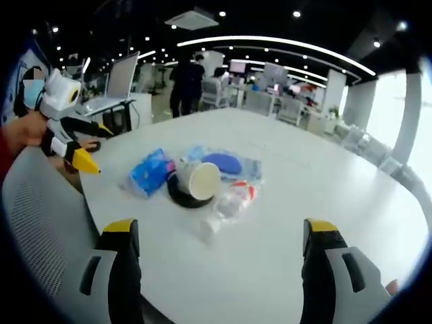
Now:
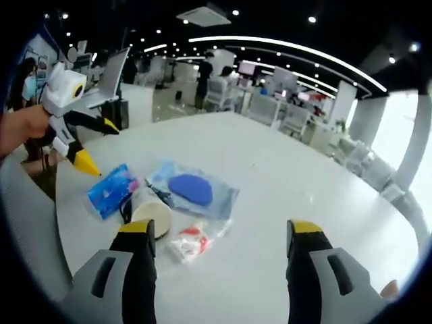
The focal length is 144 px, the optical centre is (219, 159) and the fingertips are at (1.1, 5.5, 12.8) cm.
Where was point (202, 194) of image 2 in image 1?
[232, 166]
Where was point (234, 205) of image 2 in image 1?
[260, 173]
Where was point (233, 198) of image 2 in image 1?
[259, 166]
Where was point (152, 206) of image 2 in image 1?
[206, 168]
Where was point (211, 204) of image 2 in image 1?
[242, 172]
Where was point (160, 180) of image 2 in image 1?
[195, 159]
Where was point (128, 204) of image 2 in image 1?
[171, 180]
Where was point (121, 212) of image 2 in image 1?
[167, 186]
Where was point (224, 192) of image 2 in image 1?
[249, 164]
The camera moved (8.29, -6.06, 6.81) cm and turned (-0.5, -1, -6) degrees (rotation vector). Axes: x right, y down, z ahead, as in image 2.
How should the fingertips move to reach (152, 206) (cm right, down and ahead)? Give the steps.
In image 1: (206, 168)
Lens distortion: too large to triangulate
Depth ≈ 19.1 cm
Right of the camera ≈ -10.0 cm
Down from the camera ≈ 7.0 cm
From the fingertips = (right, down, depth) - fingertips = (-10.0, 7.0, 19.1) - (1.1, 5.5, 12.8) = (-11.1, 1.5, 6.3) cm
Between the fingers? no
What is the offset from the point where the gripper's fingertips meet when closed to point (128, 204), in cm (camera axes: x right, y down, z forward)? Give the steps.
In image 1: (171, 180)
Lens distortion: too large to triangulate
Depth ≈ 24.9 cm
Right of the camera ≈ -19.1 cm
Down from the camera ≈ 9.6 cm
From the fingertips = (right, down, depth) - fingertips = (-19.1, 9.6, 24.9) - (1.1, 5.5, 12.8) = (-20.2, 4.1, 12.1) cm
Between the fingers? no
